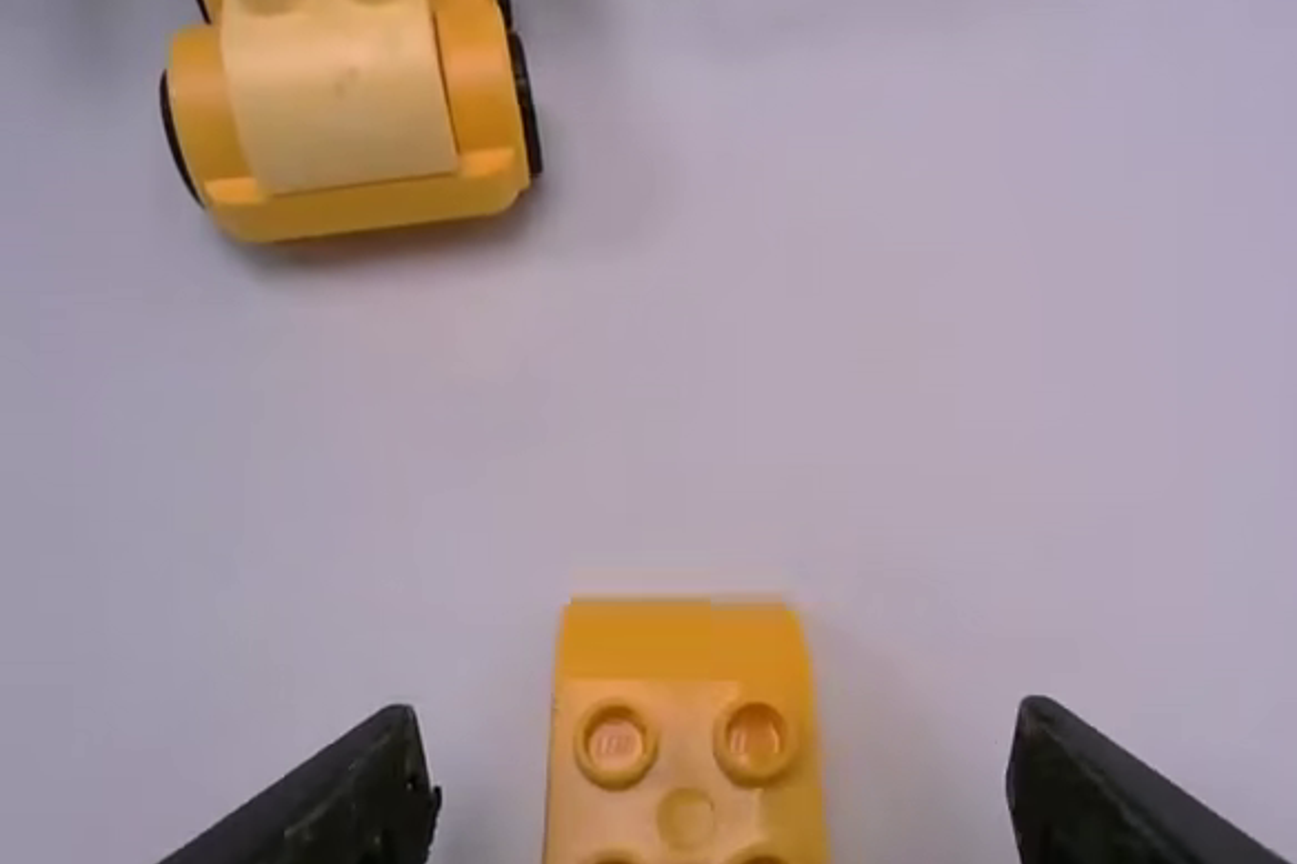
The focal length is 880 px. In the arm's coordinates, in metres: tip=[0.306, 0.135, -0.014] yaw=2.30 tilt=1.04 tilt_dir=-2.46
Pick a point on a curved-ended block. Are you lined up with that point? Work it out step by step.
Curved-ended block: at (685, 782)
Going straight down, the gripper lands at: (717, 759)
Gap right in the picture ≈ -0.003 m
Gap up in the picture ≈ -0.002 m
Picture right, in the arm's axes = (cos(yaw), sin(yaw)) = (cos(2.30), sin(2.30)) = (-0.666, 0.746)
Picture up, in the arm's axes = (-sin(yaw), cos(yaw)) = (-0.746, -0.666)
Move = gap right × picture right + gap up × picture up = -0.003 × (-0.666, 0.746) + (-0.002) × (-0.746, -0.666) = (0.003, -0.001) m
Target = tip + move = (0.306, 0.135) + (0.003, -0.001) = (0.309, 0.134) m
Distance to move = √(0.003² + (-0.001)²) = 0.003 m
Lined up (within 0.02 m)? 0.003 < 0.02, so yes
